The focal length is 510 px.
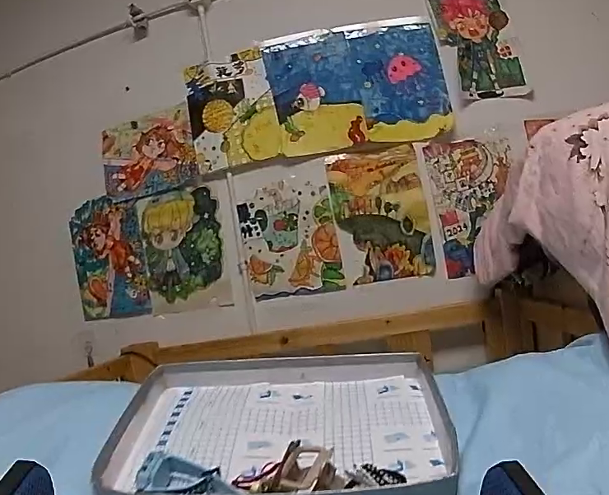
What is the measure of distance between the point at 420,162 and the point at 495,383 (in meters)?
0.91

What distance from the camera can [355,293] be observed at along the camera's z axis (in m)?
1.40

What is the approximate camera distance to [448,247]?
1368 mm

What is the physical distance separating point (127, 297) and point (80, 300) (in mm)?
179

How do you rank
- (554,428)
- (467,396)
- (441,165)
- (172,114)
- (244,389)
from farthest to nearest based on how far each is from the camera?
1. (172,114)
2. (441,165)
3. (244,389)
4. (467,396)
5. (554,428)

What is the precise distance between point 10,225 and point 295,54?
1.11 metres

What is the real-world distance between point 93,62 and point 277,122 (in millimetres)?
684

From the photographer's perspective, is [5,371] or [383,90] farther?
[5,371]

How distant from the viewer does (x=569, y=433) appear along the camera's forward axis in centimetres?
40.1

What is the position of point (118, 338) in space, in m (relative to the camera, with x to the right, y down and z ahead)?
(-0.580, 0.276, 1.487)

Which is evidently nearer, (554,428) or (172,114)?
(554,428)

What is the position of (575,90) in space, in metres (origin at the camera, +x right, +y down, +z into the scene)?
(0.818, -0.498, 1.329)

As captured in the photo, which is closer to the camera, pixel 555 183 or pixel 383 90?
pixel 555 183

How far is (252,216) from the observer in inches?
56.64

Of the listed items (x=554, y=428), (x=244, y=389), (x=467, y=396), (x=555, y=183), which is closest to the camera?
(x=554, y=428)

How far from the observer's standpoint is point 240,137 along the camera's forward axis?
4.754 ft

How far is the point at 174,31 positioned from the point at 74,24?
407mm

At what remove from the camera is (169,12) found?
4.903 ft

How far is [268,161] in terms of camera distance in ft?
4.72

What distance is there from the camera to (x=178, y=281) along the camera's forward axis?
146.4cm

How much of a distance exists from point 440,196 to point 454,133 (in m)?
0.19

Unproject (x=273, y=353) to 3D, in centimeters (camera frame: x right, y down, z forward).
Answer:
(-8.4, 29.1, 137.0)

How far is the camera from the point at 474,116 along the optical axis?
136.7 cm
